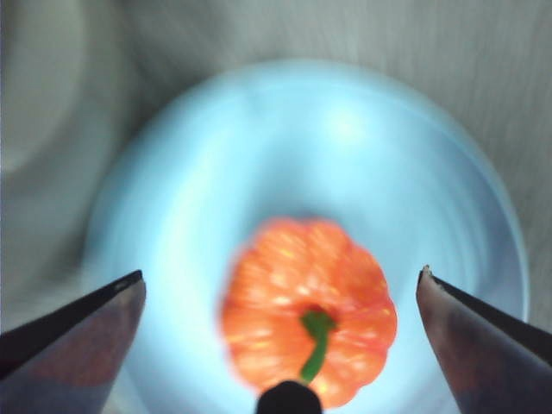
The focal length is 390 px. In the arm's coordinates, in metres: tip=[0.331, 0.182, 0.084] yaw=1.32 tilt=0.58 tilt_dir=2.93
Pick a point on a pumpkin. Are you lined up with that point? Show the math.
Pumpkin: pixel (303, 303)
Spot straight below the gripper: (283, 281)
Offset right in the picture ~ 0.007 m
Offset up in the picture ~ -0.008 m
Picture right, in the arm's axes = (cos(yaw), sin(yaw)) = (cos(1.32), sin(1.32)) = (0.248, 0.969)
Picture up, in the arm's axes = (-sin(yaw), cos(yaw)) = (-0.969, 0.248)
Move = offset right * picture right + offset up * picture up = 0.007 * (0.248, 0.969) + (-0.008) * (-0.969, 0.248) = (0.009, 0.005) m
New position = tip + move = (0.331, 0.182) + (0.009, 0.005) = (0.340, 0.187) m
Length of the move = sqrt(0.009**2 + 0.005**2) = 0.010 m
Lined up (within 0.02 m)? 0.010 < 0.02, so yes
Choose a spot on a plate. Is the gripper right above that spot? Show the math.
Plate: pixel (303, 147)
Spot straight below the gripper: (283, 281)
Offset right in the picture ~ 0.009 m
Offset up in the picture ~ 0.074 m
Picture right, in the arm's axes = (cos(yaw), sin(yaw)) = (cos(1.32), sin(1.32)) = (0.248, 0.969)
Picture up, in the arm's axes = (-sin(yaw), cos(yaw)) = (-0.969, 0.248)
Move = offset right * picture right + offset up * picture up = 0.009 * (0.248, 0.969) + 0.074 * (-0.969, 0.248) = (-0.069, 0.027) m
New position = tip + move = (0.331, 0.182) + (-0.069, 0.027) = (0.262, 0.209) m
Length of the move = sqrt((-0.069)**2 + 0.027**2) = 0.074 m
Lined up (within 0.02 m)? 0.074 >= 0.02, so no
